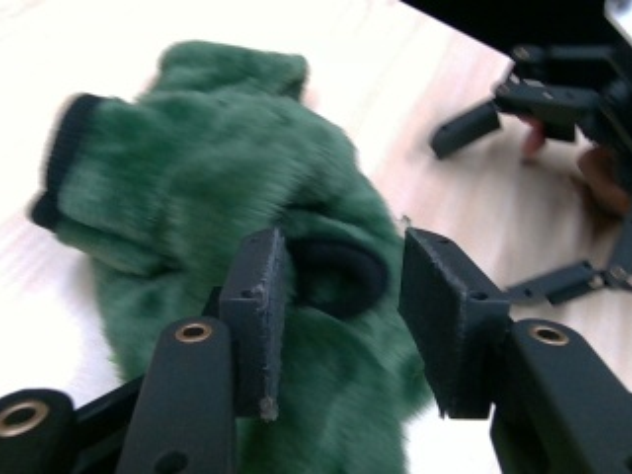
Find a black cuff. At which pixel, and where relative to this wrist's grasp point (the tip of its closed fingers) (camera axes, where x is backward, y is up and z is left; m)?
(336, 277), offset (-0.035, -0.006, 0.000)

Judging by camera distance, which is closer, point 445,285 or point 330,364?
point 445,285

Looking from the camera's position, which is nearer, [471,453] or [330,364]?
[330,364]

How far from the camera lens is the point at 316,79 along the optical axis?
0.28 meters

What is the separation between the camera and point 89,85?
0.751ft

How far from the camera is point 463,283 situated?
0.252 feet

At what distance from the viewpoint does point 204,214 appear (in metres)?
0.14

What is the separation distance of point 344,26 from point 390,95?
7.1 cm

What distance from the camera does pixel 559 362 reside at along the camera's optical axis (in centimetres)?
6.2

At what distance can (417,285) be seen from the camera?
0.10m

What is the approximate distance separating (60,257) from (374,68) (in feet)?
0.74

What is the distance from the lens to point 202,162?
143mm

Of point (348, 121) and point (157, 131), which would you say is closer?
point (157, 131)

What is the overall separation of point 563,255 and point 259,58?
7.95 inches

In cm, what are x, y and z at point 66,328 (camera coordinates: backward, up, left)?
(-16.6, -3.6, 9.8)

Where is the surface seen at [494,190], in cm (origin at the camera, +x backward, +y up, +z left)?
(-26.3, 2.8, -10.9)

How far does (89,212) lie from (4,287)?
0.06 metres

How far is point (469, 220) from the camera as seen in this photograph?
246 mm

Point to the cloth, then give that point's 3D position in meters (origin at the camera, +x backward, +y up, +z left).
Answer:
(214,178), at (-0.140, 0.019, 0.033)
